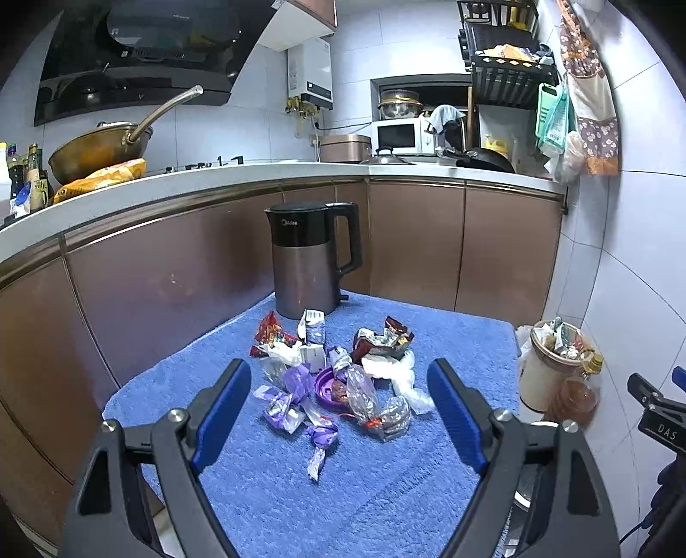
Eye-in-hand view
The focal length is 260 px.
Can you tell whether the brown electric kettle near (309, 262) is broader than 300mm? no
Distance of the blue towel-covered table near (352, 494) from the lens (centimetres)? Around 21.7cm.
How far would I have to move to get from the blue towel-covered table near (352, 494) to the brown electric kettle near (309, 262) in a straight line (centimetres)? About 42.4cm.
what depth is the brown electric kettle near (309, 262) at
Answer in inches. I'd estimate 21.1in.
